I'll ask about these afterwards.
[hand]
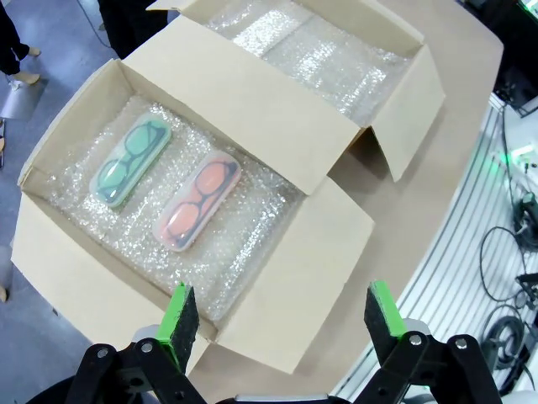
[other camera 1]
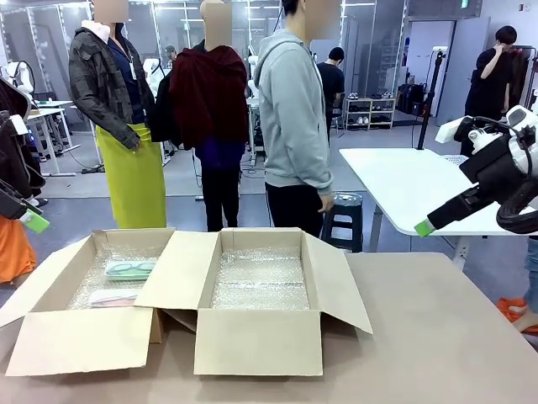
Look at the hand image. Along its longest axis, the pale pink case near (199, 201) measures 168 millimetres.
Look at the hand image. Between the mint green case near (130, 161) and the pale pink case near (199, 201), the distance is 123 millimetres.
